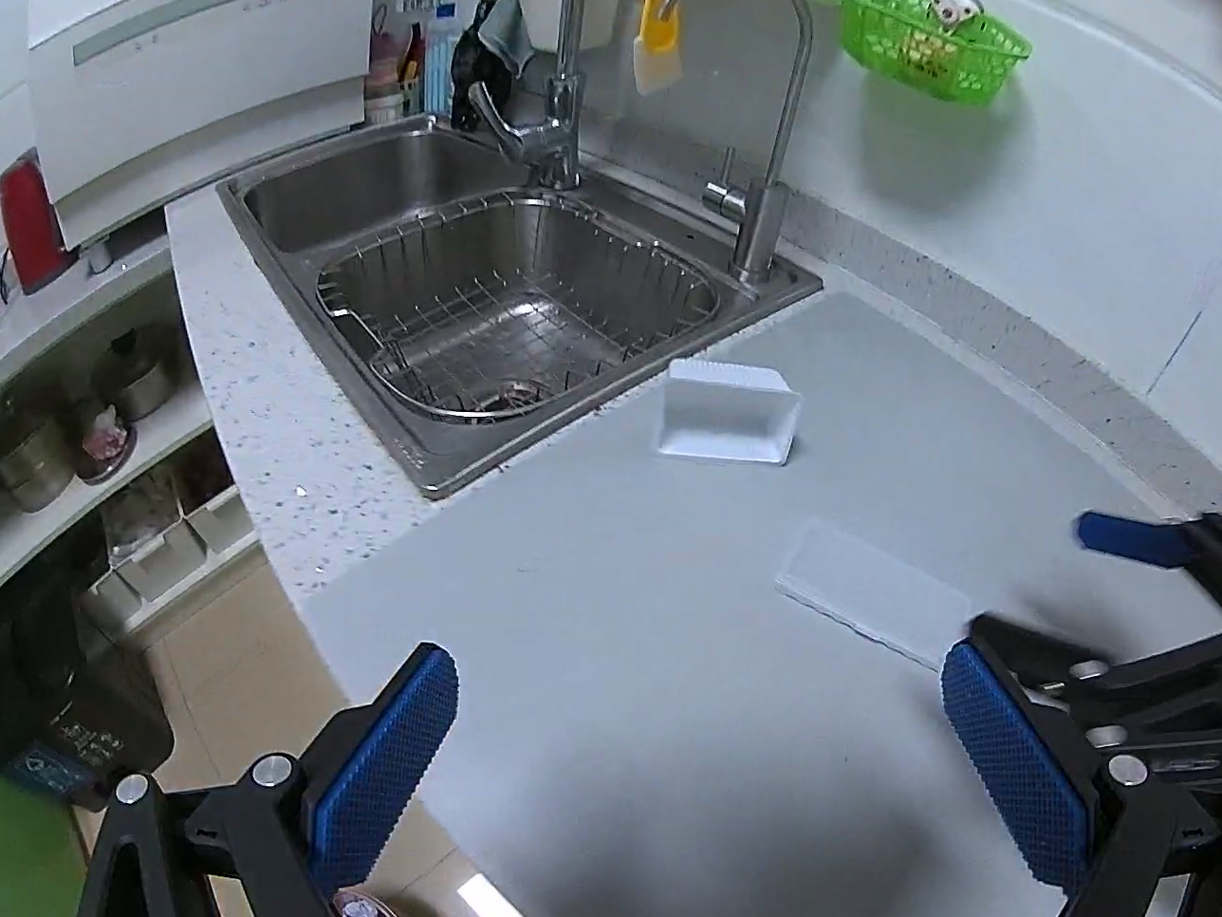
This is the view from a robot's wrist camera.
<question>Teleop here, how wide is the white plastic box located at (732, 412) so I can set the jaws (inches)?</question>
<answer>3.1</answer>
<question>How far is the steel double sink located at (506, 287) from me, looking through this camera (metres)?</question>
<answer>0.615</answer>
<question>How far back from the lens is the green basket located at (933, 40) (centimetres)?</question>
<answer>29.4</answer>
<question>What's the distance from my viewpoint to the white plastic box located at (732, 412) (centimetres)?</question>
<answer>33.3</answer>
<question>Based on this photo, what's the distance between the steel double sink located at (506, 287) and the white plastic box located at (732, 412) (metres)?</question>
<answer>0.412</answer>
